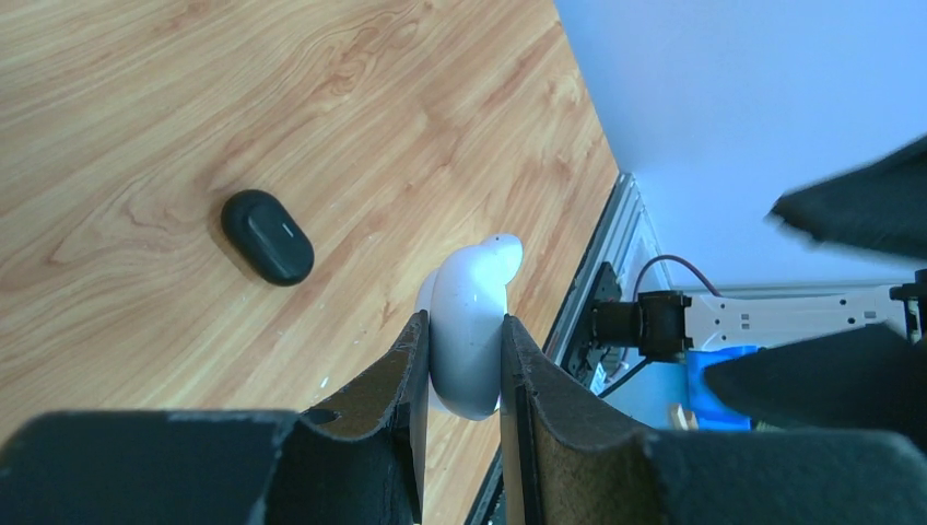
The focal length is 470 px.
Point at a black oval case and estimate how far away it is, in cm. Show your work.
Pixel: (268, 235)
Edge pixels: (232, 196), (304, 278)
Size in pixels = √((304 - 232)² + (278 - 196)²) = 109 px
Physical size ≈ 6.6 cm
Distance from the camera = focal length · physical size / size in pixels = 470 · 6.6 / 109 = 28.5 cm
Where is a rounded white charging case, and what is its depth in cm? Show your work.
Pixel: (470, 290)
Edge pixels: (448, 410), (475, 245)
Size in pixels = √((475 - 448)² + (410 - 245)²) = 167 px
Physical size ≈ 4.9 cm
Distance from the camera = focal length · physical size / size in pixels = 470 · 4.9 / 167 = 13.8 cm
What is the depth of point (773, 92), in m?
0.646
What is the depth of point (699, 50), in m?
0.648
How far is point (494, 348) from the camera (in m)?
0.135
